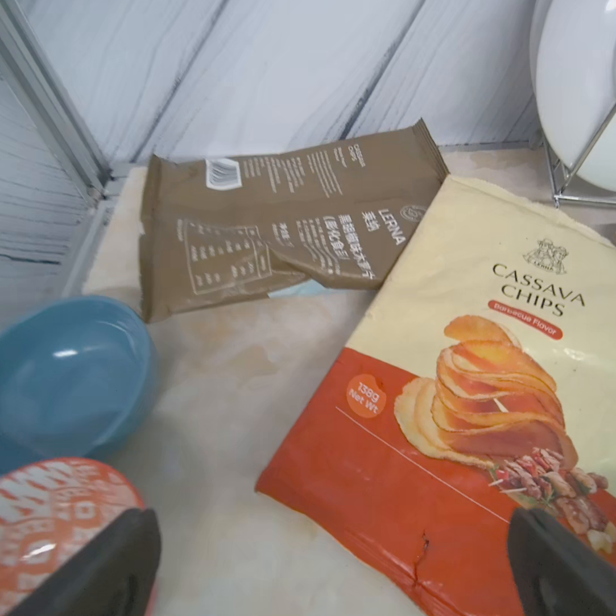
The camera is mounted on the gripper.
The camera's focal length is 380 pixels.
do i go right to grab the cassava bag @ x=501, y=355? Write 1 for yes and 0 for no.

1

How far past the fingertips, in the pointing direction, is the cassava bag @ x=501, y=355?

13.8 cm

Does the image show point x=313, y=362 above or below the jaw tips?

above

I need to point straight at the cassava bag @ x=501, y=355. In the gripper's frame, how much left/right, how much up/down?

11.4 cm right and 4.9 cm down

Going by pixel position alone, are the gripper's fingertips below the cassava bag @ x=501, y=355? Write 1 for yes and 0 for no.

1

